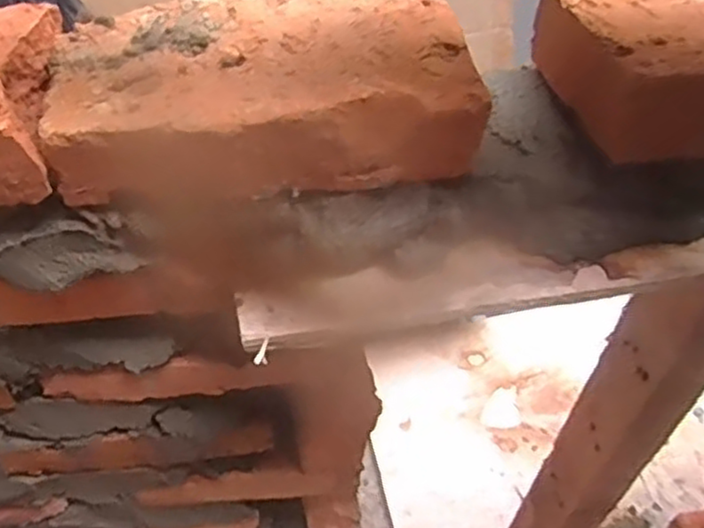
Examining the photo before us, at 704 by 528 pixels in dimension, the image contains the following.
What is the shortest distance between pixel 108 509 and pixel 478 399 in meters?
1.023

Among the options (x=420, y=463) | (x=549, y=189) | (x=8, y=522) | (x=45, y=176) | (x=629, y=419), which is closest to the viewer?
(x=45, y=176)

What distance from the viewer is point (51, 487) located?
499 mm

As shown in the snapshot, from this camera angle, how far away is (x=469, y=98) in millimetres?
296

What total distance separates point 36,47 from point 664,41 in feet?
0.948

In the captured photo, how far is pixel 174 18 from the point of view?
1.035 ft

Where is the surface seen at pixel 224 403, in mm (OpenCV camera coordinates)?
(-86, 88, 459)

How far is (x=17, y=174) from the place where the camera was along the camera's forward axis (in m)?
0.274

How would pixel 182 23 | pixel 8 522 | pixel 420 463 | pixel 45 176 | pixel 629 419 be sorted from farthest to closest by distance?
pixel 420 463
pixel 629 419
pixel 8 522
pixel 182 23
pixel 45 176

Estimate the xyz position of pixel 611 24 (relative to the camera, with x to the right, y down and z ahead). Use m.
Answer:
(0.118, -0.113, 0.331)

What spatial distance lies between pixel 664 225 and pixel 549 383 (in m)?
1.172

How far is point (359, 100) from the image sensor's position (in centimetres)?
29.0

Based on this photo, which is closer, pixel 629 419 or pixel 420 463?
pixel 629 419

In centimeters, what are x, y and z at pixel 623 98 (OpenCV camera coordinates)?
(11.5, -7.4, 31.4)

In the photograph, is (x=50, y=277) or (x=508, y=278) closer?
(x=50, y=277)

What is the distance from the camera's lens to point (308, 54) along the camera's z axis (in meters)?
0.306

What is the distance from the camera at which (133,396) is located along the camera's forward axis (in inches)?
16.96

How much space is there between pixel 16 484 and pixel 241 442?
16.3 centimetres

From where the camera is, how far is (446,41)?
318 millimetres

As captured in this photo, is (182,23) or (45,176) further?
(182,23)

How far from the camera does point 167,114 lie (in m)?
0.277

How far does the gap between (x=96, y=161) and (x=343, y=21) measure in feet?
0.443

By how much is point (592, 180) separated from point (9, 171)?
273mm
